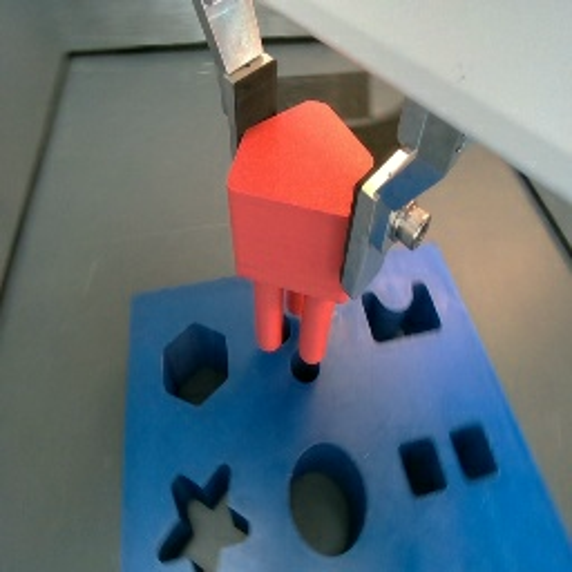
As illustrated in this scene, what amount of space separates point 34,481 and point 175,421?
112 millimetres

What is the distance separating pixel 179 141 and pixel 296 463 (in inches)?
11.74

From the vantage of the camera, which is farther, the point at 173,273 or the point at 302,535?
the point at 173,273

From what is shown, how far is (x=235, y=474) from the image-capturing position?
7.43 inches

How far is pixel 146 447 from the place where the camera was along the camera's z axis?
19.3 cm

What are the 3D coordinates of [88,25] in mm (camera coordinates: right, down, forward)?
(-246, -254, 445)

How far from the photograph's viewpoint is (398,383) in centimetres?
21.7

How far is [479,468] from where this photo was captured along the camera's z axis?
210 mm

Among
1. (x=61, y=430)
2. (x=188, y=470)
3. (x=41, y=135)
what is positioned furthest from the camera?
(x=41, y=135)

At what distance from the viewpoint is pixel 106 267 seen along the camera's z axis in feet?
1.008

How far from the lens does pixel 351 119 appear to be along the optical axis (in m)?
0.407

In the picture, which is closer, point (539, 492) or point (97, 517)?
point (539, 492)

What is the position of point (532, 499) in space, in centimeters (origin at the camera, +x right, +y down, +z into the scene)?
(13.8, 8.6, 18.9)

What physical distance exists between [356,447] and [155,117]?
354 mm

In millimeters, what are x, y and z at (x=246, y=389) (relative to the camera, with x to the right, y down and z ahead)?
(-19, 46, 210)

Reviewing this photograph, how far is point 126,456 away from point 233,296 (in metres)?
0.097

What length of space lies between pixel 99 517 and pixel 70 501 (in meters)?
0.022

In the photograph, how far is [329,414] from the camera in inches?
8.11

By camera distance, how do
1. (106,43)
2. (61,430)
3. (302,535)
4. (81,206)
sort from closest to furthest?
(302,535), (61,430), (81,206), (106,43)

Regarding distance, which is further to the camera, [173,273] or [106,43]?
[106,43]

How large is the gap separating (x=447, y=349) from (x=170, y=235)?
24.3 cm

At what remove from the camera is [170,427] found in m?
0.199

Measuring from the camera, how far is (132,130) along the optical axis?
39.3 cm
